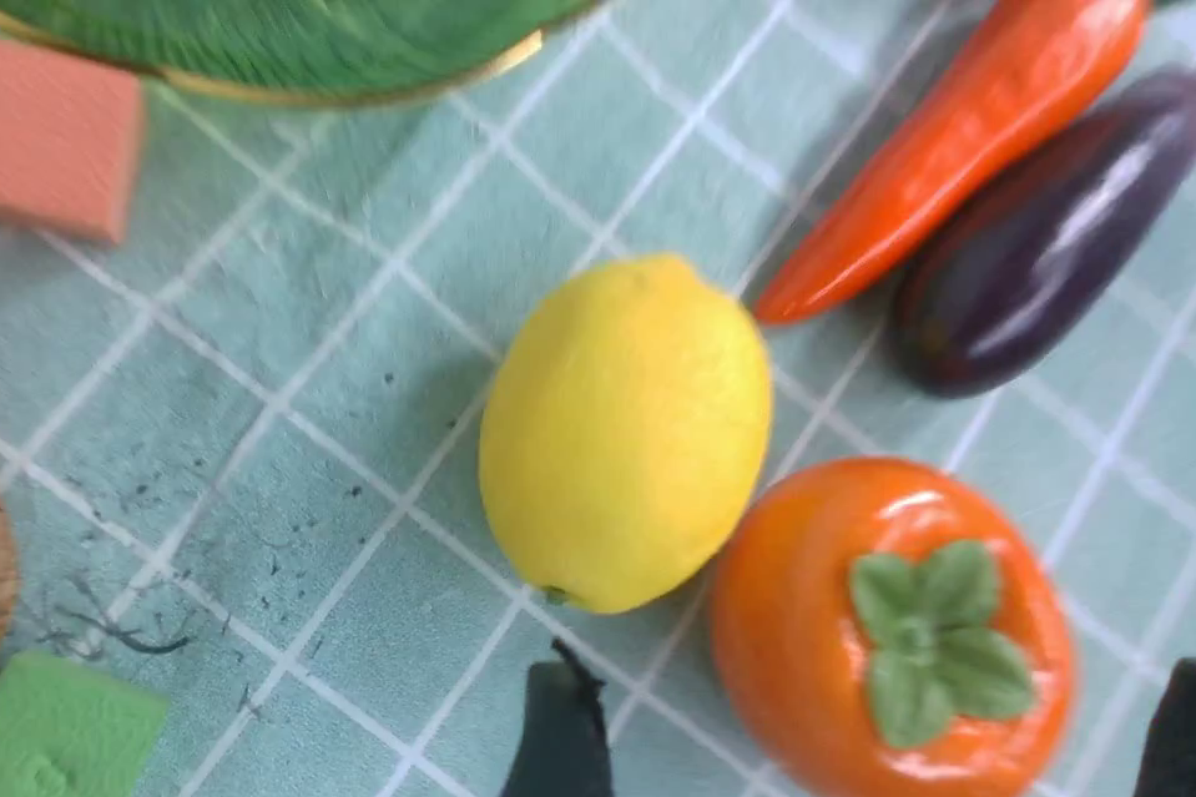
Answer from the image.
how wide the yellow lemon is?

6.4 cm.

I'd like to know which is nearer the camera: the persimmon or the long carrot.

The persimmon.

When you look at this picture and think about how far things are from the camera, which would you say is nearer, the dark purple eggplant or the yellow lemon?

The yellow lemon.

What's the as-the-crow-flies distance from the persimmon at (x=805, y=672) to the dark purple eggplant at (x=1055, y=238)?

14.5 cm.

